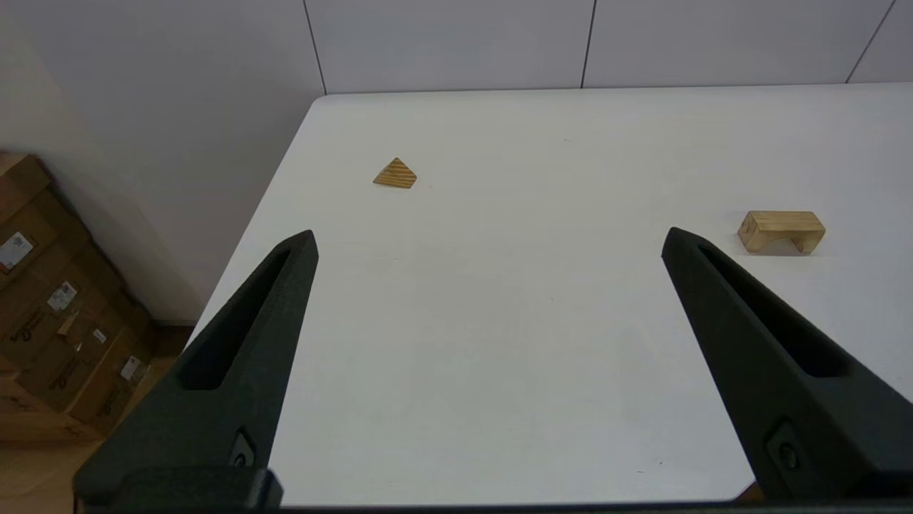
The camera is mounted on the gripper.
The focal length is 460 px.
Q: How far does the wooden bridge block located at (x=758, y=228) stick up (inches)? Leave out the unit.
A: 1.5
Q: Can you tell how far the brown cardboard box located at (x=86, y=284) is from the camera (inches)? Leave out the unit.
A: 40.7
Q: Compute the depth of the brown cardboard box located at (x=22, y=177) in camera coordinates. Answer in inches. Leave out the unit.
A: 33.9
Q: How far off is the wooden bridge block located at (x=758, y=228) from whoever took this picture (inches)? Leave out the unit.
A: 16.9
